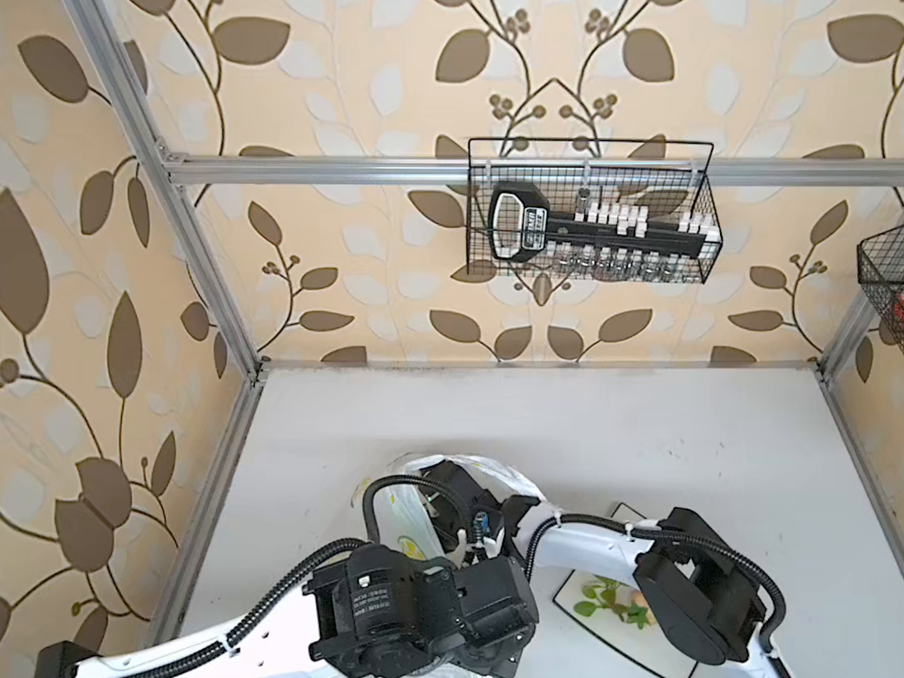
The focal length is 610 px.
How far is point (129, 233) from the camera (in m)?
0.91
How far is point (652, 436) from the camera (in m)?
1.21
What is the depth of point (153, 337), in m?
0.93
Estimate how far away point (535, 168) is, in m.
0.92
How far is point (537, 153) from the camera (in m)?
0.93
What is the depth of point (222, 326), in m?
1.17
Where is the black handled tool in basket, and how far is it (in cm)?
(522, 225), 85.9 cm
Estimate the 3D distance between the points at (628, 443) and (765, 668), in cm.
55.6
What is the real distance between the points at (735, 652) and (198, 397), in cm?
95.2
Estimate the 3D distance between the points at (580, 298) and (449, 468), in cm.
53.0
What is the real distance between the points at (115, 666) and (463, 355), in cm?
91.4
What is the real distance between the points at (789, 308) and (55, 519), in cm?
122.4
